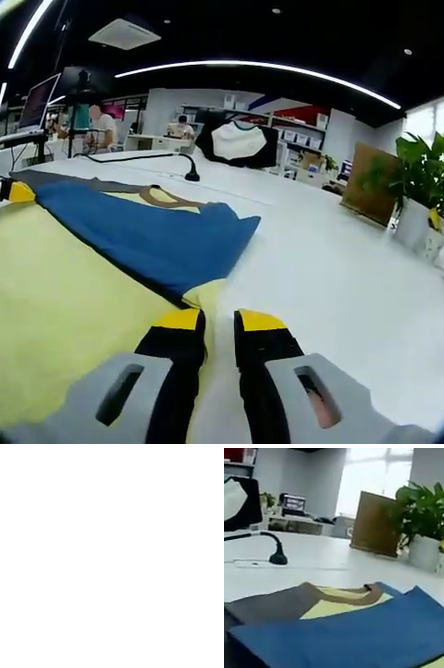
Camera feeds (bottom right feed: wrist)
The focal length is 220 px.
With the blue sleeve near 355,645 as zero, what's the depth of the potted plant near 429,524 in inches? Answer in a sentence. Subtracting the depth of the blue sleeve near 355,645 from that of the potted plant near 429,524 gives 25.3 inches.
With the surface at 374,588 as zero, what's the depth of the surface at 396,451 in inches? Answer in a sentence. Subtracting the depth of the surface at 374,588 from that of the surface at 396,451 gives 110.2 inches.
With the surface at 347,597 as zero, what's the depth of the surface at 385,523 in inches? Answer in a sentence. Subtracting the depth of the surface at 347,597 from that of the surface at 385,523 gives 25.2 inches.
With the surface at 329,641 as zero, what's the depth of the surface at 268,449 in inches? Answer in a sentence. Subtracting the depth of the surface at 329,641 from that of the surface at 268,449 gives 178.2 inches.
